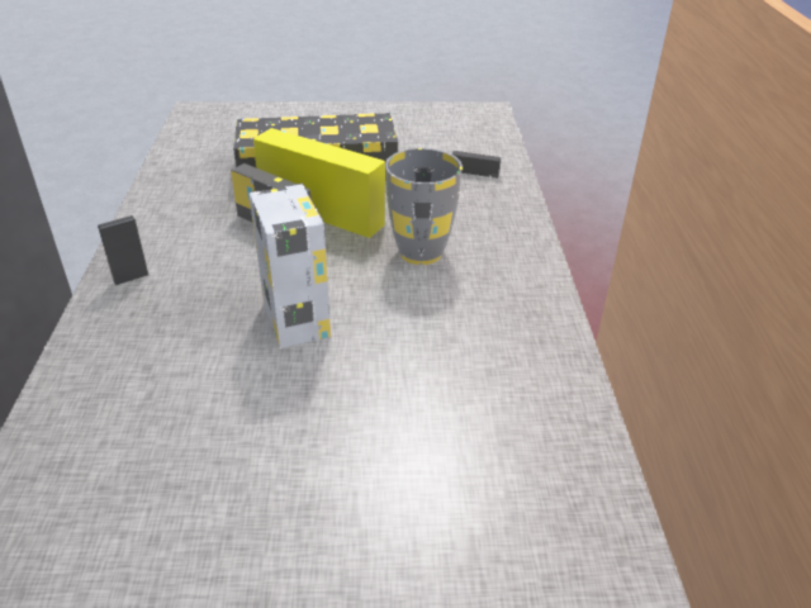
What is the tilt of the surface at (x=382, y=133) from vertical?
About 90°.
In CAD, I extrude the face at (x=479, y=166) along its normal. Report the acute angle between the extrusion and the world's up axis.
About 90°.
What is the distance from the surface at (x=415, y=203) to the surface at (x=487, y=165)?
About 25.0 centimeters.
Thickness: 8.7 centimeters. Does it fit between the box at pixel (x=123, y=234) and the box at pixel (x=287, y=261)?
Yes.
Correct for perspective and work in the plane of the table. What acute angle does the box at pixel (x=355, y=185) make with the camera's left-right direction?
About 31°.
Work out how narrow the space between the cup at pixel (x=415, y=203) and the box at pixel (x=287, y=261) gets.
About 10.0 centimeters.
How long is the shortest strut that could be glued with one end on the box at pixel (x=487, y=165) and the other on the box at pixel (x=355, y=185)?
About 16.1 centimeters.
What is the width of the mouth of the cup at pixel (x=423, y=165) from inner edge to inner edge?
About 7.5 centimeters.
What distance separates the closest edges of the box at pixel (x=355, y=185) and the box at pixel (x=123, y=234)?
About 18.2 centimeters.
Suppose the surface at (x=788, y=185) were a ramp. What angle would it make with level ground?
About 90°.
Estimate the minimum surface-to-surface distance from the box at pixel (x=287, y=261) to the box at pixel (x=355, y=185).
About 12.1 centimeters.
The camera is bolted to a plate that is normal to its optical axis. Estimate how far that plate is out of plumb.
About 38°.
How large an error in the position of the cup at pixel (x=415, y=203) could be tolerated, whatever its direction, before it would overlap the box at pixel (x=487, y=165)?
About 16.5 centimeters.
